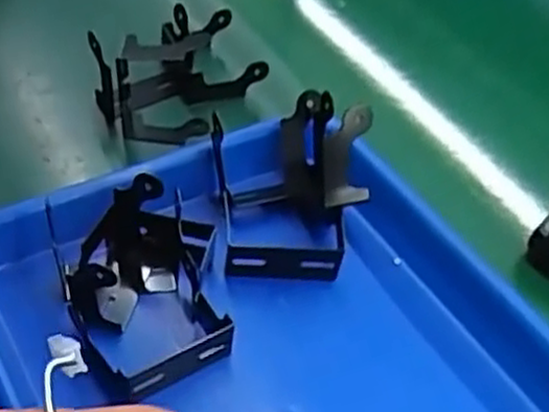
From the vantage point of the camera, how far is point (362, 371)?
0.397 meters

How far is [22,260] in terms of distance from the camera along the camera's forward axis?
41.1 centimetres

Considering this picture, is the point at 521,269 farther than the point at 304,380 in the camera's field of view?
Yes

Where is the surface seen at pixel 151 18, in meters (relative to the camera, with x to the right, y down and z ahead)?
(-0.106, -0.160, 0.677)

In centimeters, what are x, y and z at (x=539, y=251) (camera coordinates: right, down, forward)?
(14.4, 2.7, 46.9)

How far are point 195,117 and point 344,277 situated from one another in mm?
156

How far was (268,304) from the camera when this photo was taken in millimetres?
421

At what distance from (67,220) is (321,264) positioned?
0.138m

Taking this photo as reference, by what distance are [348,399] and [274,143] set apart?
0.162m

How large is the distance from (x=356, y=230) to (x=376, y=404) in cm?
9.5

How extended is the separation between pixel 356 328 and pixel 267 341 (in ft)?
0.150

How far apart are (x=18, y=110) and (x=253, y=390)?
26.4cm

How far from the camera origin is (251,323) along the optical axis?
1.364 feet

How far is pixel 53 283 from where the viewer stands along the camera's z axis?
1.382 feet

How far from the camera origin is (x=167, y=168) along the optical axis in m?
0.441

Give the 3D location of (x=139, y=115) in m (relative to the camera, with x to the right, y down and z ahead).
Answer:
(-0.087, -0.059, 0.507)

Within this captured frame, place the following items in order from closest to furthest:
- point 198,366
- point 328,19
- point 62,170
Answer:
1. point 198,366
2. point 62,170
3. point 328,19

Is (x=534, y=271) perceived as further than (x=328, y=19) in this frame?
No

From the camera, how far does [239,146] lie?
18.35 inches

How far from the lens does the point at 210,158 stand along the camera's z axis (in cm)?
44.8

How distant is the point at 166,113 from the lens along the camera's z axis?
51.5 centimetres

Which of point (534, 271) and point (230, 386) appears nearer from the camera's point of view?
point (230, 386)

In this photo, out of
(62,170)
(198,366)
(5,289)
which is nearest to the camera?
(198,366)
